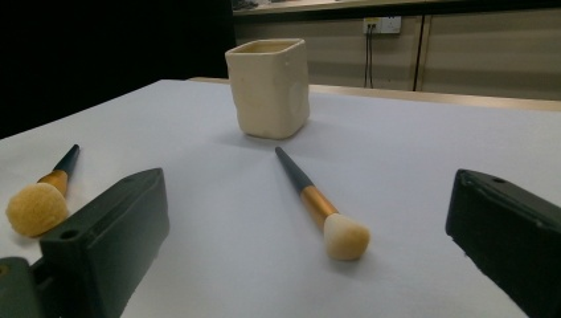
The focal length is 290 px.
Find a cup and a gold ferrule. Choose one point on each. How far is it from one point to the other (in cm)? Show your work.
Cup: at (267, 62), depth ≈ 31.2 cm
Gold ferrule: at (320, 208), depth ≈ 22.7 cm
Offset in the image plane ≈ 15.1 cm
Depth offset = 31.2 - 22.7 = 8.5 cm
Distance = √(offset in the image plane² + depth offset²) = √(15.1² + 8.5²) = 17.3 cm
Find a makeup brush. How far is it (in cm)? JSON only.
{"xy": [345, 233], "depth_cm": 19.0}
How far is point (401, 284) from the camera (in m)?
0.182
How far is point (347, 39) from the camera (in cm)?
146.6
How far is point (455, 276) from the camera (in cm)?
18.3
